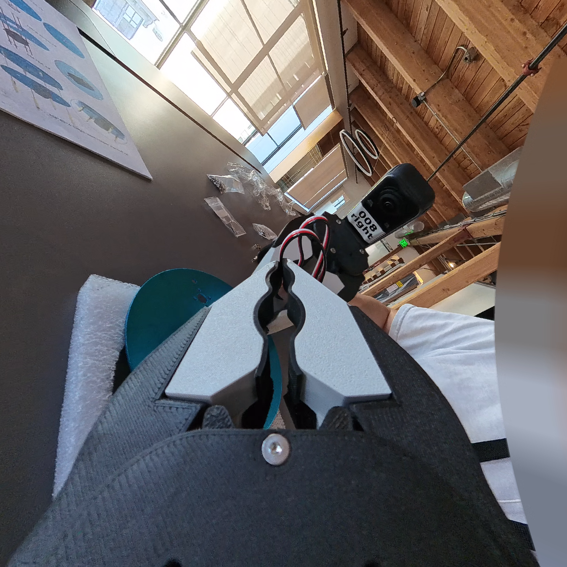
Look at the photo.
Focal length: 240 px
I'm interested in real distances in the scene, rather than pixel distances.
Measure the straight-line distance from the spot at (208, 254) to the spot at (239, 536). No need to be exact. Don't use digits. Twenty-three centimetres
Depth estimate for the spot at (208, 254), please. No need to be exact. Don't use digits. Twenty-four centimetres
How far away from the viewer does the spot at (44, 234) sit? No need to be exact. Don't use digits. Twelve centimetres
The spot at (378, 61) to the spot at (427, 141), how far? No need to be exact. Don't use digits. One hundred seventy centimetres
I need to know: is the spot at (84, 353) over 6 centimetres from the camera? Yes
